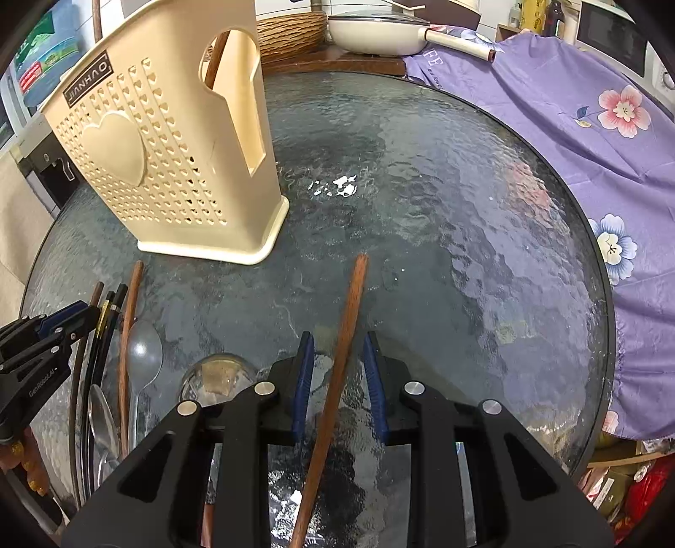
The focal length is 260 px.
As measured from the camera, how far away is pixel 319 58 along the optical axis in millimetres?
514

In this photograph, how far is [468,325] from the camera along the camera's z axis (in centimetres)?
13.4

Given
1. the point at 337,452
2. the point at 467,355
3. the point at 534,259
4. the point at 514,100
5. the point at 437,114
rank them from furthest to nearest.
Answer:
the point at 514,100 > the point at 437,114 > the point at 534,259 > the point at 467,355 > the point at 337,452

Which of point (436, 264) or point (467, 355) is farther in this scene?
point (436, 264)

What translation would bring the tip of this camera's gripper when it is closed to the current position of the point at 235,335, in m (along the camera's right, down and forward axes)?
(-0.059, 0.000, 0.009)

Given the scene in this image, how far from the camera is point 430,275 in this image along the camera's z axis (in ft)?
0.503

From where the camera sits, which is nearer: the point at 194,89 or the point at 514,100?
the point at 194,89

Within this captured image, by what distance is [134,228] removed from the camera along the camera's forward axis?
6.23 inches

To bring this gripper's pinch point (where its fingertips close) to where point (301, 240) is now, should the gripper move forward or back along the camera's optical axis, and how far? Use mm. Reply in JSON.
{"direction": "forward", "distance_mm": 44}

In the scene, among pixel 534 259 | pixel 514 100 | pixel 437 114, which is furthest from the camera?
pixel 514 100

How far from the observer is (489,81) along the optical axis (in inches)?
16.42

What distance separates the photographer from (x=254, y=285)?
0.512ft

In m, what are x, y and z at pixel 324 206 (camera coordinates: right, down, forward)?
(-0.010, -0.049, 0.190)

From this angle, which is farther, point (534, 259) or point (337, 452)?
point (534, 259)

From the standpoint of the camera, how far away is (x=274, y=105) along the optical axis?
1.057 feet

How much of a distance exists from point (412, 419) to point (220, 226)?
0.135 m

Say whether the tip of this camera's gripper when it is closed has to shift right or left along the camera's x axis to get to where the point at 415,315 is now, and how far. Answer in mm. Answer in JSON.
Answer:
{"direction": "right", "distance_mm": 43}

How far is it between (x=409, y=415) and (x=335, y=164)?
20.9cm

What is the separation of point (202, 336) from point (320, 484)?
106 millimetres

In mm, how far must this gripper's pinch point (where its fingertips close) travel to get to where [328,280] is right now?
41

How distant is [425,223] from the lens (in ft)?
0.579

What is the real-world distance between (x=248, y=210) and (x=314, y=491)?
0.151m

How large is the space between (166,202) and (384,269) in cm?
13.9

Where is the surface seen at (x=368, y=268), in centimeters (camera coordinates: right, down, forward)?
(1.9, -0.2, 15.8)

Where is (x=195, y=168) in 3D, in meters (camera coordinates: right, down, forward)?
(-0.065, -0.048, 0.100)

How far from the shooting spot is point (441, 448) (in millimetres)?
48

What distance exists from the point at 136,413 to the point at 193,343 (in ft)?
0.221
